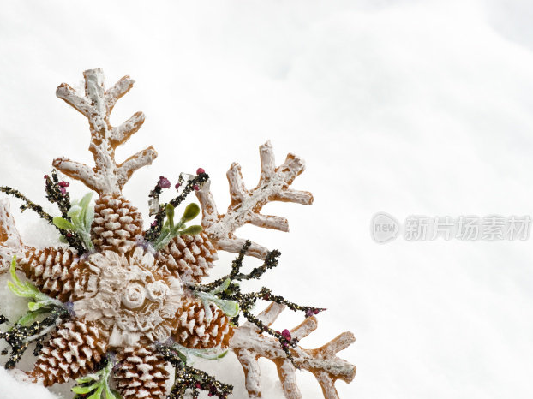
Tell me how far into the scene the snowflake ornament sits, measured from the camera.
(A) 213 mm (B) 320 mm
(B) 320 mm
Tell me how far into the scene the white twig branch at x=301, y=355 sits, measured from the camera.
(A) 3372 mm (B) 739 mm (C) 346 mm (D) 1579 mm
(C) 346 mm
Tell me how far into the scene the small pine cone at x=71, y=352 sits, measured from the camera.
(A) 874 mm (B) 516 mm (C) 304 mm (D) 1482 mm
(C) 304 mm
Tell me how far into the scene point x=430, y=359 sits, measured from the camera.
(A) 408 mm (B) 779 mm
(A) 408 mm
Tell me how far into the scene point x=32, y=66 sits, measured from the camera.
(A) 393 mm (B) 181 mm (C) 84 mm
(A) 393 mm
